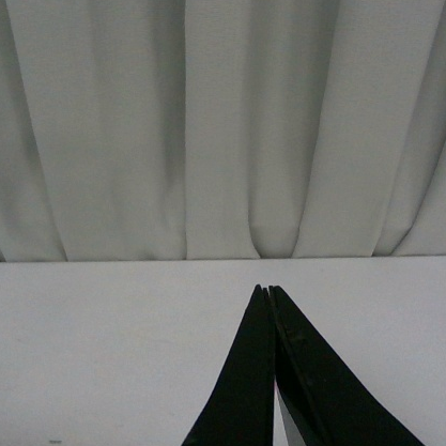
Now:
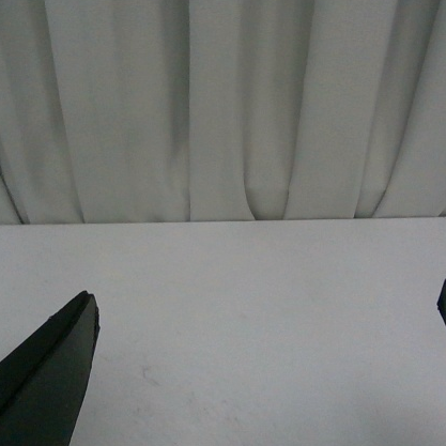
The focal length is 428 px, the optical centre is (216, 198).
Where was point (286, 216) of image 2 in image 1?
[295, 254]
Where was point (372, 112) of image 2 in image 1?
[401, 145]
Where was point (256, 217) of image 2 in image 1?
[261, 256]
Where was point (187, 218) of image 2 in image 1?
[183, 256]
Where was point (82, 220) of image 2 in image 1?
[65, 258]
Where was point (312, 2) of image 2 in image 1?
[335, 16]
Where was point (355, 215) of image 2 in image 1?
[374, 253]
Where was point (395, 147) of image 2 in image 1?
[423, 180]
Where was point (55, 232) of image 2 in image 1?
[32, 272]
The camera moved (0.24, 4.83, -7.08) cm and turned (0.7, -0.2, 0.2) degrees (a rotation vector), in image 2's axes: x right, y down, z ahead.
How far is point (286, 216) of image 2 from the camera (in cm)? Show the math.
In image 1: (295, 254)
Lens distortion: small
Corrected for the turn = (295, 254) rotated by (-0.7, 0.2, -0.2) degrees = (297, 259)
Shift in y = 259 − 216 = 43 px
Pixels from centre = 259 − 198 = 61 px
Depth = (focal length × move down − pixels from centre × move ahead) ÷ shift = (428 × 4.83 − 61 × (-7.08)) ÷ 43 = (2067.24 − (-431.88)) ÷ 43 = 2499.12 ÷ 43 = 58.1 cm
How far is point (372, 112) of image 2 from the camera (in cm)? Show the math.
In image 1: (401, 145)
Lens distortion: small
Corrected for the turn = (401, 145) rotated by (-0.7, 0.2, -0.2) degrees = (402, 150)
Shift in y = 150 − 112 = 38 px
Pixels from centre = 150 − 198 = -48 px
Depth = (focal length × move down − pixels from centre × move ahead) ÷ shift = (428 × 4.83 − (-48) × (-7.08)) ÷ 38 = (2067.24 − 339.84) ÷ 38 = 1727.4 ÷ 38 = 45.5 cm
